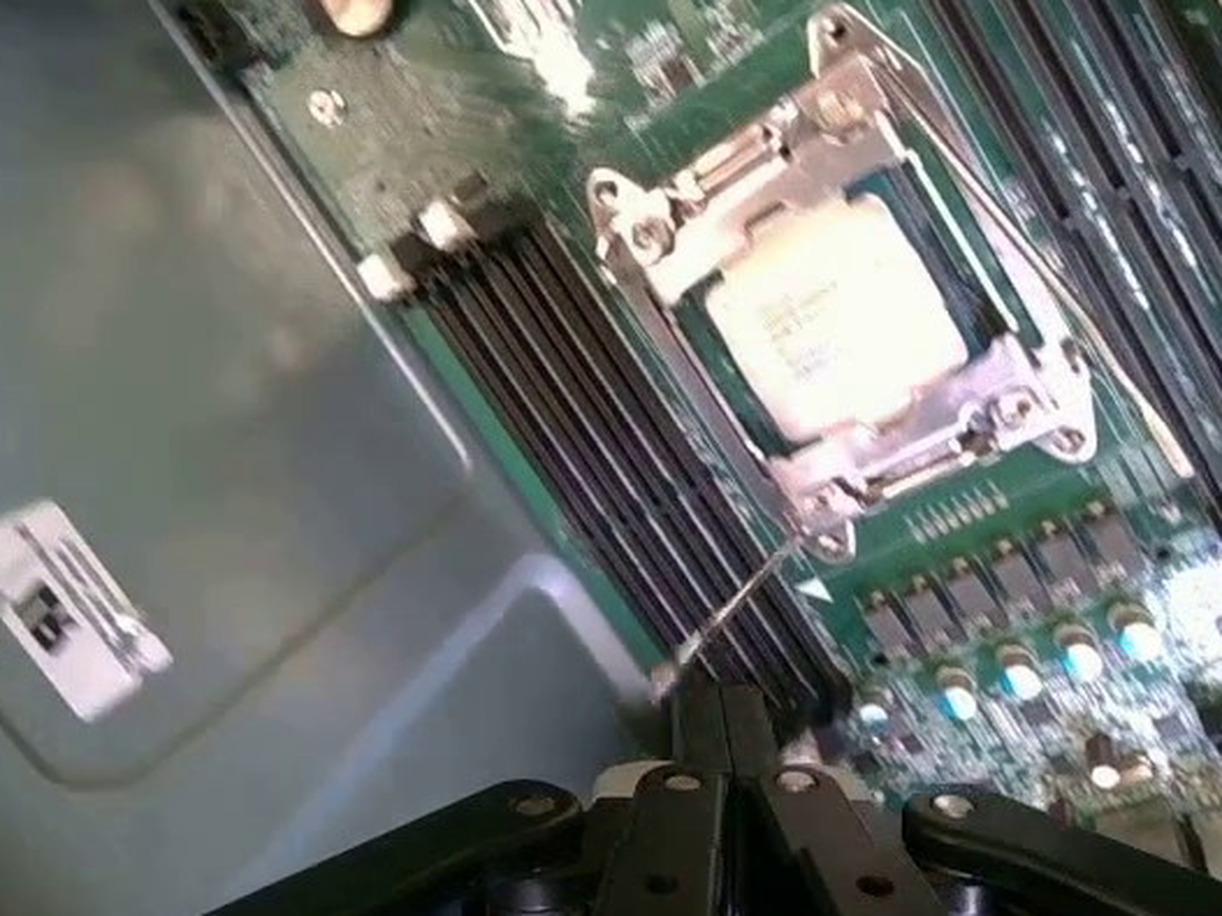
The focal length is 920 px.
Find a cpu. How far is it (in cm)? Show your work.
Pixel: (840, 321)
Edges: (771, 227), (895, 409)
Size in the image = √((895 − 771)² + (409 − 227)²) = 220 px
Real size ≈ 4.6 cm
Depth = focal length × real size ÷ size in the image = 920 × 4.6 ÷ 220 = 19.2 cm
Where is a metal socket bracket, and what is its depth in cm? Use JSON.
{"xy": [826, 98], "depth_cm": 17.4}
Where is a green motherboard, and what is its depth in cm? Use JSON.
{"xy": [1072, 536], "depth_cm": 19.3}
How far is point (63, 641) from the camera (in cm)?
13.0
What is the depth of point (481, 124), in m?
0.202
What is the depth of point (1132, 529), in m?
0.191
